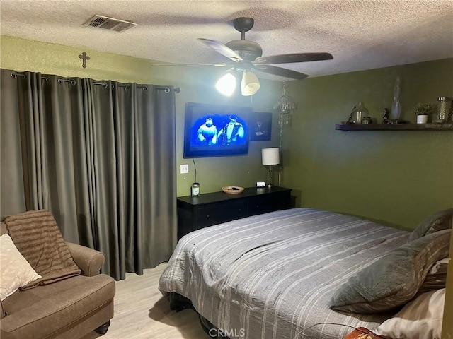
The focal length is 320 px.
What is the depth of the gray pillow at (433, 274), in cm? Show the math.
Edges: (448, 258), (420, 292)
Actual size ≈ 21.8 cm
Size in the image = √((448 - 420)² + (292 - 258)²) = 44 px
Depth = focal length · actual size / size in the image = 320 · 21.8 / 44 = 158.5 cm
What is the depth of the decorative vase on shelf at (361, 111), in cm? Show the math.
Edges: (360, 101), (360, 123)
Actual size ≈ 27.3 cm
Size in the image = 123 - 101 = 22 px
Depth = focal length · actual size / size in the image = 320 · 27.3 / 22 = 397.1 cm
